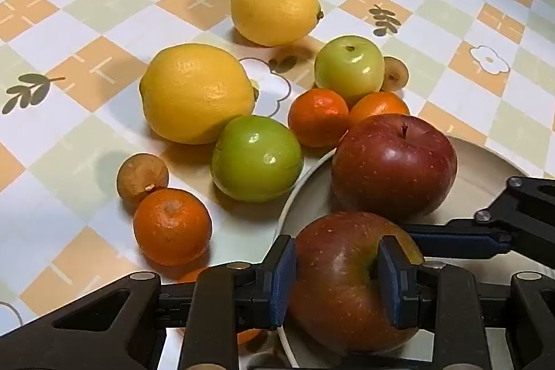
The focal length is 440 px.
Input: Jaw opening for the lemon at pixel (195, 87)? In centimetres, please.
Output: Around 6.1 centimetres across.
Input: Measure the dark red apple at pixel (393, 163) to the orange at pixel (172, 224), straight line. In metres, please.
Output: Around 0.107 metres, point to point.
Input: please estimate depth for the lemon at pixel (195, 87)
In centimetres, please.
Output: Maybe 21.9 centimetres.
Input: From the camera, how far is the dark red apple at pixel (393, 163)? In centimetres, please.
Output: Approximately 20.7 centimetres.
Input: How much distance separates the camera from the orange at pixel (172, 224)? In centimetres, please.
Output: I'd estimate 18.8 centimetres.
